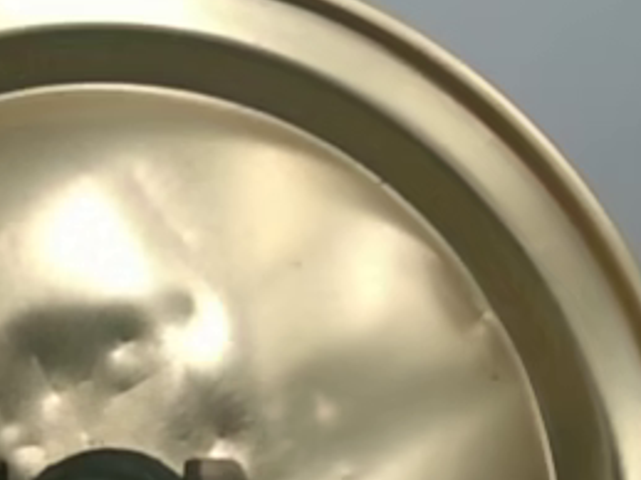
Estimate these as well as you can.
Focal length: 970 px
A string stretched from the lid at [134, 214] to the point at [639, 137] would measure 23.6 centimetres.
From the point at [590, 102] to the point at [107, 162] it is 21.9 centimetres.
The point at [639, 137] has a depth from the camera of 33.5 centimetres.
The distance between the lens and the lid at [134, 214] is 14.1 centimetres.
